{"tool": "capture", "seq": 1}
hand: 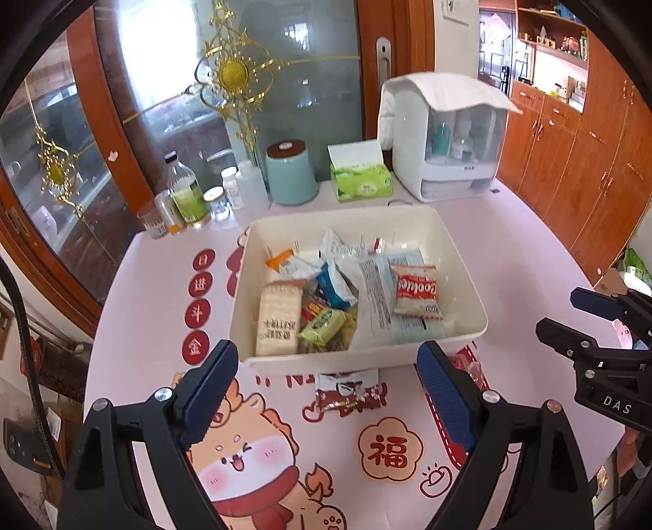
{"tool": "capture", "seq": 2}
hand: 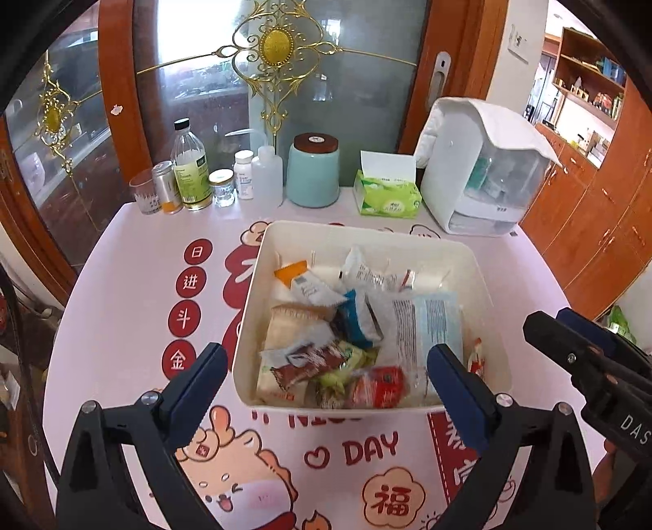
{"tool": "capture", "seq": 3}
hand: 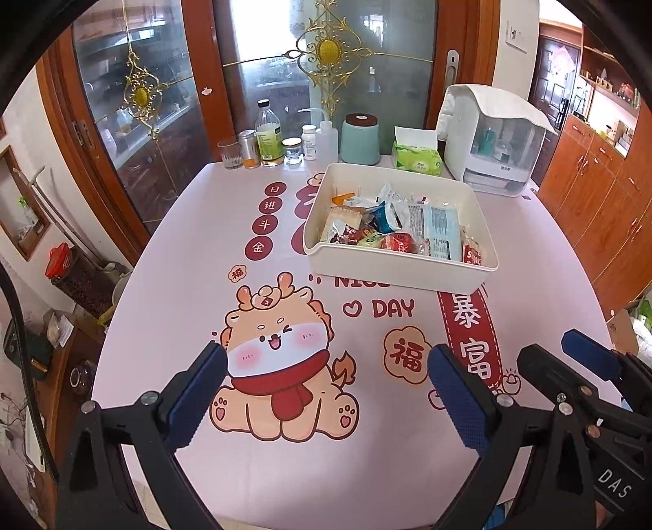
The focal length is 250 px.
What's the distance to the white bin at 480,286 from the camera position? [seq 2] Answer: Relative to the camera, the white bin at 480,286 sits at a depth of 0.310 m.
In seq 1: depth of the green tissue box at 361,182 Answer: The range from the camera to the green tissue box at 361,182 is 0.518 m.
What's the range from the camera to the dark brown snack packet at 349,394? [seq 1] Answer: The distance from the camera to the dark brown snack packet at 349,394 comes out to 0.287 m.
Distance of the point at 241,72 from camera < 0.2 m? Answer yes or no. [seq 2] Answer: no
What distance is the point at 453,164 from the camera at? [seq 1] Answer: The depth of the point at 453,164 is 0.441 m.
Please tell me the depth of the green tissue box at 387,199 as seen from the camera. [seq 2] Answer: The z-distance from the camera to the green tissue box at 387,199 is 0.468 m.
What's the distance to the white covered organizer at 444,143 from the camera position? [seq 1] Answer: From the lens, the white covered organizer at 444,143 is about 0.432 m away.
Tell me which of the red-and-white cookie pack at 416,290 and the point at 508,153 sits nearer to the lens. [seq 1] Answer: Checking the red-and-white cookie pack at 416,290 against the point at 508,153, the one with less depth is the red-and-white cookie pack at 416,290.
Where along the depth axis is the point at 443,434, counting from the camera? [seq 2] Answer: The range from the camera to the point at 443,434 is 0.253 m.
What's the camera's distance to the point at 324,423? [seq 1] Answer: The distance from the camera to the point at 324,423 is 0.278 m.
